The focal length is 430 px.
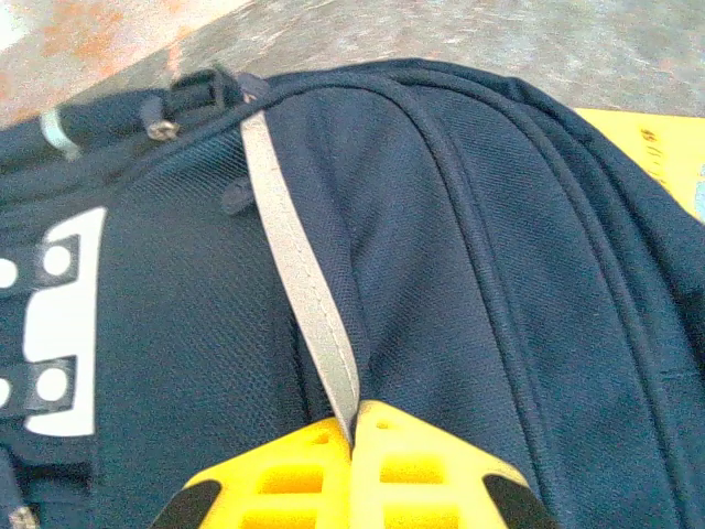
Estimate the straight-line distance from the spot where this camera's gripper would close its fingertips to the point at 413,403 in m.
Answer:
0.03

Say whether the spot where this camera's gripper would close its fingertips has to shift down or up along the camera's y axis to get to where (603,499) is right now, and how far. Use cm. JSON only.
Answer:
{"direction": "down", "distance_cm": 3.5}

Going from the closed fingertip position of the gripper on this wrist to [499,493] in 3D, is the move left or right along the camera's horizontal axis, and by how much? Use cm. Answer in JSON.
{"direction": "right", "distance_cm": 2.0}

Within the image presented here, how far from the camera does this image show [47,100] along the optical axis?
33.6 cm

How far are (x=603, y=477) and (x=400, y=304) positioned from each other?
0.08 meters

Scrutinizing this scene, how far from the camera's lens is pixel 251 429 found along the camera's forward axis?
11.1 centimetres

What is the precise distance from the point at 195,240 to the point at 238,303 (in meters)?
0.03

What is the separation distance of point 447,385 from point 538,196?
2.92 inches

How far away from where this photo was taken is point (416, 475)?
7.2 cm

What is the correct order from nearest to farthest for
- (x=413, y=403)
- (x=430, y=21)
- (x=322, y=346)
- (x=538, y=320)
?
1. (x=322, y=346)
2. (x=413, y=403)
3. (x=538, y=320)
4. (x=430, y=21)

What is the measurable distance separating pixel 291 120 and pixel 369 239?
0.04 meters

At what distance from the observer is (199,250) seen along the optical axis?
13.0 centimetres

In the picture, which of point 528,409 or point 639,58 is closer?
point 528,409

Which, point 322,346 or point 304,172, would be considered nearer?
point 322,346

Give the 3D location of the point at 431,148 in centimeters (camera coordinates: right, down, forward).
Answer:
(2.7, -3.8, 13.9)

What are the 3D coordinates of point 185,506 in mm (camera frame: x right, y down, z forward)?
(-22, 33, 58)

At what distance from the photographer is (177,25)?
0.35 meters

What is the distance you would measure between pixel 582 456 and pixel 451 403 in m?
0.05

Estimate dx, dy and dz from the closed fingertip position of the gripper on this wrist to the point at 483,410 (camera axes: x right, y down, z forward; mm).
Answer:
(35, 4, 21)

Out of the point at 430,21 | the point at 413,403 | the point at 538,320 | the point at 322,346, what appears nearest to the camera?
the point at 322,346

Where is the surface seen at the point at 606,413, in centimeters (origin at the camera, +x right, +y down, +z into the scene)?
(8.1, 4.6, 13.4)

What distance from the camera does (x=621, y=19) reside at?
39.0 cm

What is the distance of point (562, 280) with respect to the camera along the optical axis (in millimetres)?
143

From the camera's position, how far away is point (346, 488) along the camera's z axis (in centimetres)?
6.3

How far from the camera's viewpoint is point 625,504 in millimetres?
128

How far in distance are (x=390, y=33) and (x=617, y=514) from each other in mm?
369
